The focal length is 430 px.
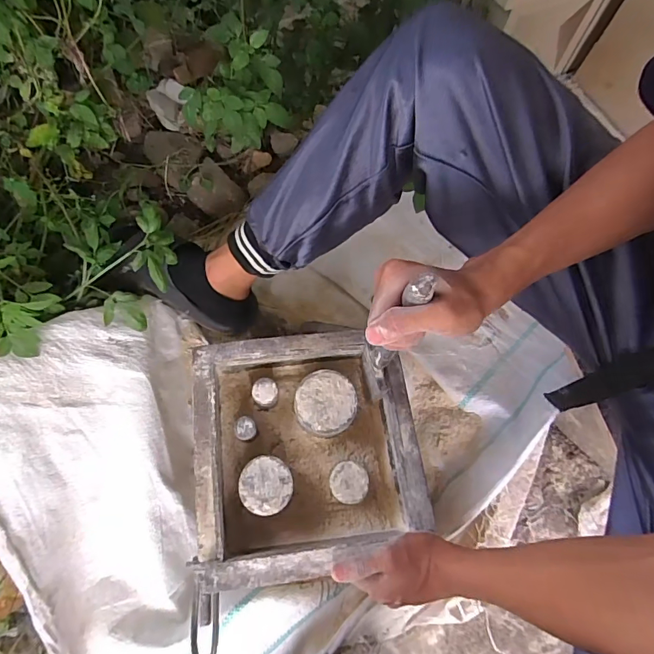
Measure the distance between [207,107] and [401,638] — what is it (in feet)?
2.25

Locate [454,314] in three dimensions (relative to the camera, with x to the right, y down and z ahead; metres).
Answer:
(0.086, -0.011, 0.302)

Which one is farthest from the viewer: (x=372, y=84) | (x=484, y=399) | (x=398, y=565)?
(x=484, y=399)

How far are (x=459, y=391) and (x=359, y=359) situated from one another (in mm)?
164

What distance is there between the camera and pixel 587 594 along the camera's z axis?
287 millimetres

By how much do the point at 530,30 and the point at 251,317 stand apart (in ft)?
2.31

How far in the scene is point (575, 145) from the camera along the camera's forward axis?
37.7cm

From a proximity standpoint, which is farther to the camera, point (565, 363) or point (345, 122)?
point (565, 363)

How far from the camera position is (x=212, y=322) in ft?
2.15

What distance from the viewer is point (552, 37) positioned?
30.13 inches

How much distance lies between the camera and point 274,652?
0.53 meters

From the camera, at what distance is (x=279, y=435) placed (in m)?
0.56

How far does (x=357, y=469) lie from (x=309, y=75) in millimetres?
731

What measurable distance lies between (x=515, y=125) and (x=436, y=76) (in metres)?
0.08

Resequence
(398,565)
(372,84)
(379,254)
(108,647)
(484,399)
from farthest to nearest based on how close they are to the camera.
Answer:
(379,254)
(484,399)
(108,647)
(398,565)
(372,84)

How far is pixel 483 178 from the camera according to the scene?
39.6 centimetres

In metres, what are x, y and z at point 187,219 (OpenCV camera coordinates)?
(-0.238, -0.186, 0.710)

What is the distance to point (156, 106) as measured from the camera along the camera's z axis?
71.8 centimetres

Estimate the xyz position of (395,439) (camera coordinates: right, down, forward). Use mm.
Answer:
(76, 124, 519)

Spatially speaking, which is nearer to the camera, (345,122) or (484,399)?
(345,122)

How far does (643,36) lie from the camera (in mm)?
710

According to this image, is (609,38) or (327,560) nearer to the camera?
(327,560)

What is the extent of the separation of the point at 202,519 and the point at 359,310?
14.50 inches
